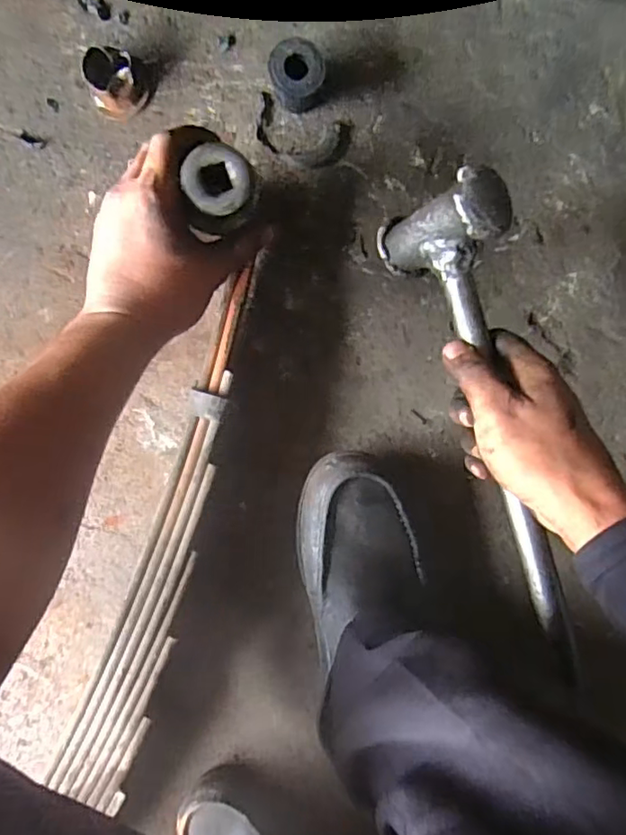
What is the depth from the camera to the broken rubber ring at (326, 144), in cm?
53.2
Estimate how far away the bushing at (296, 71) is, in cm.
50.8
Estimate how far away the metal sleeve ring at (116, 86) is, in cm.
50.8
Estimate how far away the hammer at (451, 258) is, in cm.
40.2
